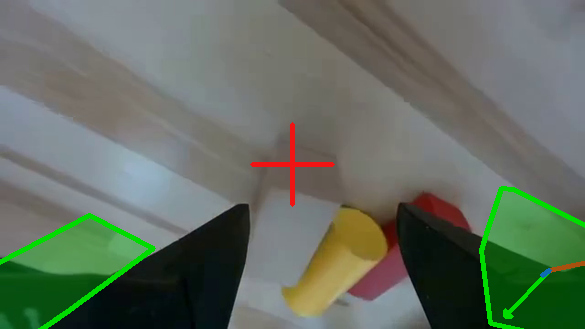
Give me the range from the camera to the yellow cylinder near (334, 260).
0.136m
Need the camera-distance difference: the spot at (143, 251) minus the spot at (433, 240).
0.103m
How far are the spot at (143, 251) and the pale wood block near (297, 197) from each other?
0.126m
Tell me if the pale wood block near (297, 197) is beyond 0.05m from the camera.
yep
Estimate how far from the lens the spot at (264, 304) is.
0.214m
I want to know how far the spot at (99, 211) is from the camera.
0.163m
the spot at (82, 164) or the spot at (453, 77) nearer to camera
the spot at (453, 77)
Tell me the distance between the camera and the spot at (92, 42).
0.108m
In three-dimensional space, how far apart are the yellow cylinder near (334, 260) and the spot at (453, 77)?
0.091m
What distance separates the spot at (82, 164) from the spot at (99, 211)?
0.033m
